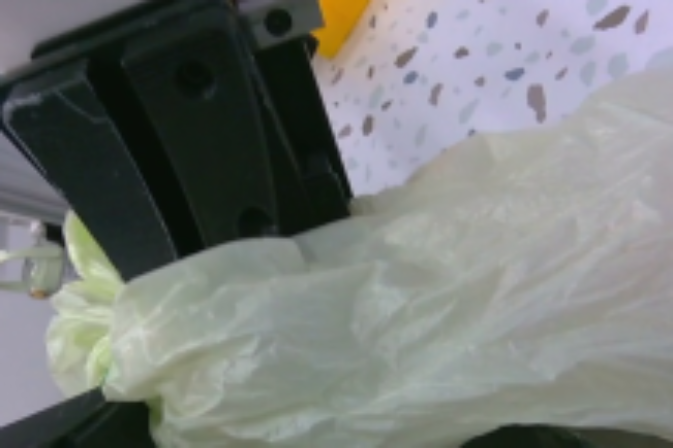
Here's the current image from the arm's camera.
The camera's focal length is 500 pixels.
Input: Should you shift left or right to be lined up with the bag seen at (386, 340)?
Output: Right
